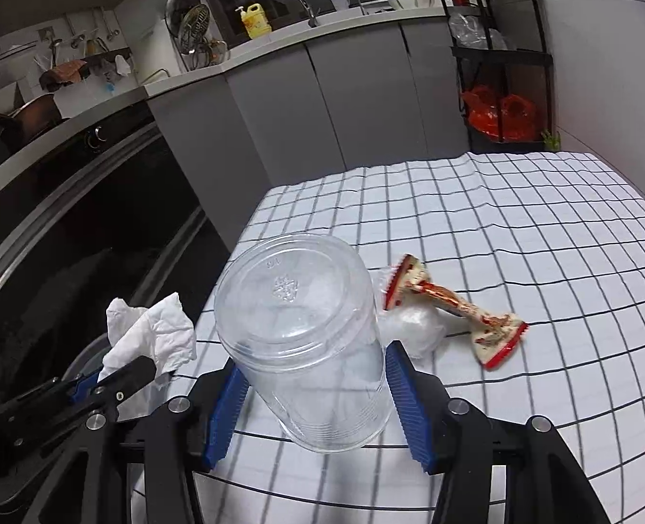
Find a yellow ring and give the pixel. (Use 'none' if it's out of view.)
none
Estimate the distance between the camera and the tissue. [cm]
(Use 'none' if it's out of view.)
The camera is 18.1 cm from the tissue.
